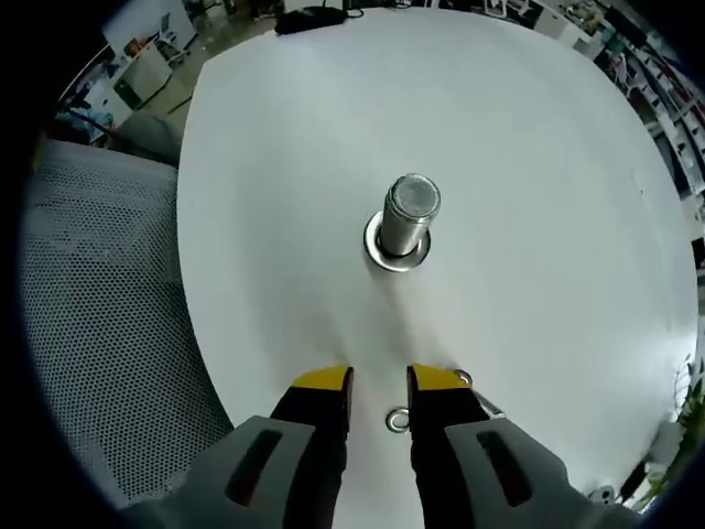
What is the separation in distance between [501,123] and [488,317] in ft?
0.57

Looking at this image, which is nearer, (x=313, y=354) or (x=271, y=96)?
(x=313, y=354)

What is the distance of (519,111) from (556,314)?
203mm

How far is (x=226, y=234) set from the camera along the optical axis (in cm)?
14.3

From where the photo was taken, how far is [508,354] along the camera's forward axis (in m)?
0.13

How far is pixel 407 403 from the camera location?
12.3 cm

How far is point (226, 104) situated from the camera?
6.77 inches

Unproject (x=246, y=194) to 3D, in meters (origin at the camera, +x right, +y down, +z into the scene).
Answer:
(-0.090, -0.051, 0.148)

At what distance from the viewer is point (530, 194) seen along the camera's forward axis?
148 millimetres

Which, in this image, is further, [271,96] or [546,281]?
[271,96]

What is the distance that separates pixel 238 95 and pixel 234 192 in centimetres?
13.9

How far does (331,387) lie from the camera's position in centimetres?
8.2

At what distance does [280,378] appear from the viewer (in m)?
0.13

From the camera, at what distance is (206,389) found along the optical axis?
0.460 ft

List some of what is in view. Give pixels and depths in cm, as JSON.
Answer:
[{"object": "threaded stud", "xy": [403, 217], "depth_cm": 7.6}, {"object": "white table", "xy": [529, 165], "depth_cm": 15.3}, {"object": "small steel washer", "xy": [397, 420], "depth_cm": 12.1}]

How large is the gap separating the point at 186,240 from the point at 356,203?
13.8 centimetres

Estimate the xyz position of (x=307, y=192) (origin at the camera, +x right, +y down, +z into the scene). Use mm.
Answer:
(-41, -48, 147)
